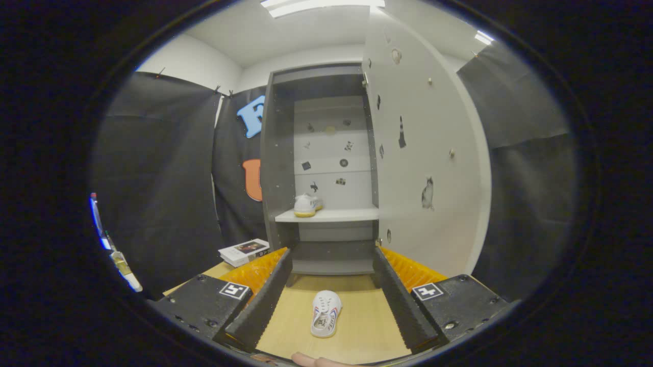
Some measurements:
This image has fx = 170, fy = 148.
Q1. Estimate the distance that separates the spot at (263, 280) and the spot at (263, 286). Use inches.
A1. 0.4

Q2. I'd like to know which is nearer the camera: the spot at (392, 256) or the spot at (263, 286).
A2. spot at (263, 286)

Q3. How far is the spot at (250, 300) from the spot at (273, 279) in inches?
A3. 1.3

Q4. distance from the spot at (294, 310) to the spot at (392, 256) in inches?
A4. 11.2

